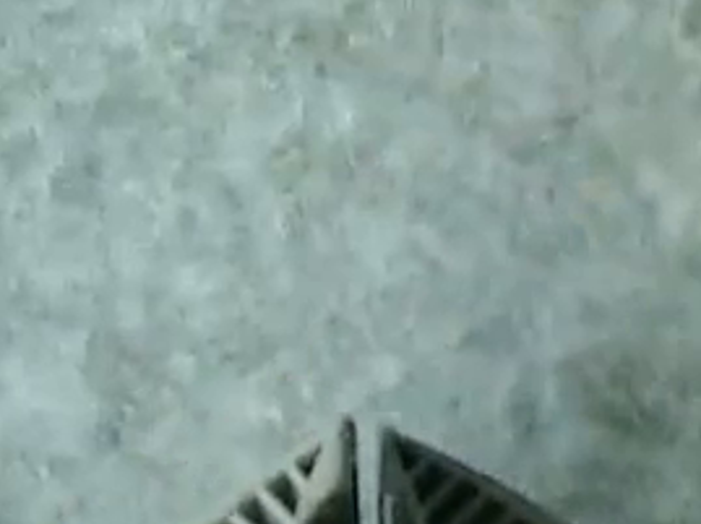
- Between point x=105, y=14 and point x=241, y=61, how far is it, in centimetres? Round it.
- approximately 3 cm
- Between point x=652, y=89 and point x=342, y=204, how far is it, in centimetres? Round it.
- approximately 5 cm
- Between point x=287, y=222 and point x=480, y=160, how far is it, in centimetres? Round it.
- approximately 3 cm
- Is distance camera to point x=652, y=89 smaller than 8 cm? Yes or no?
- no
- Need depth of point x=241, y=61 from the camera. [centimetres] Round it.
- approximately 20 cm
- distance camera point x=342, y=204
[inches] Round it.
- approximately 7 in
